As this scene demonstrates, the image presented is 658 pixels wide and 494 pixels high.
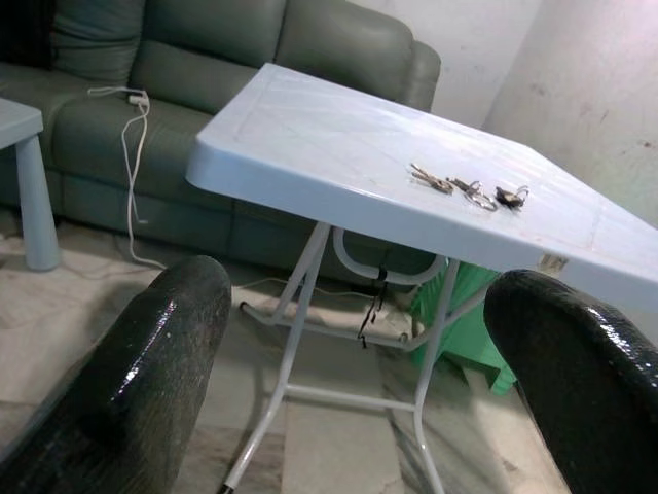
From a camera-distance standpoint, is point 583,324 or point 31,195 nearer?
point 583,324

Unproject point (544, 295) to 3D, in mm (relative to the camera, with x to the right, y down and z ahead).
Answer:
(41, 10, 83)

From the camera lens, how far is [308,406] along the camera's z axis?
1.045 meters

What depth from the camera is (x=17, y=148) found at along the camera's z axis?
97.1 centimetres

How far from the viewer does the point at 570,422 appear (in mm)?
73

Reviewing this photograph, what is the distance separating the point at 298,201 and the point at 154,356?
1.071 feet

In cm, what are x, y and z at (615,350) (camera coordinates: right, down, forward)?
(4.3, 1.7, 6.5)

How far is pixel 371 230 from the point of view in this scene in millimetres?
400

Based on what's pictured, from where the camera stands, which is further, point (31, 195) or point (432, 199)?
point (31, 195)

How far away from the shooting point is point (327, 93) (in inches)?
33.12

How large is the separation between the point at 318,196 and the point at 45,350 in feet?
2.973

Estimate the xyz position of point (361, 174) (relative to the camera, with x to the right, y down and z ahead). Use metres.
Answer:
(0.027, -0.072, 0.445)

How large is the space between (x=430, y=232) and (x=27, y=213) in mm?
1082

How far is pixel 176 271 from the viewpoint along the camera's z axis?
8.7 cm

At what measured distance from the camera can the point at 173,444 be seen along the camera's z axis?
70mm

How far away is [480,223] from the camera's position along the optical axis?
0.426 metres

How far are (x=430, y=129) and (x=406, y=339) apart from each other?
2.434 ft

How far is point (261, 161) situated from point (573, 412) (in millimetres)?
334

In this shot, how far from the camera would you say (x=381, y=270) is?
918 millimetres

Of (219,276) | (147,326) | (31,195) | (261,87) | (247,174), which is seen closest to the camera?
(147,326)

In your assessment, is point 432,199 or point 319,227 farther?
point 319,227

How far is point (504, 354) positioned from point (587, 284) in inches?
16.75

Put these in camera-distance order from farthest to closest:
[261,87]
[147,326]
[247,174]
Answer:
1. [261,87]
2. [247,174]
3. [147,326]
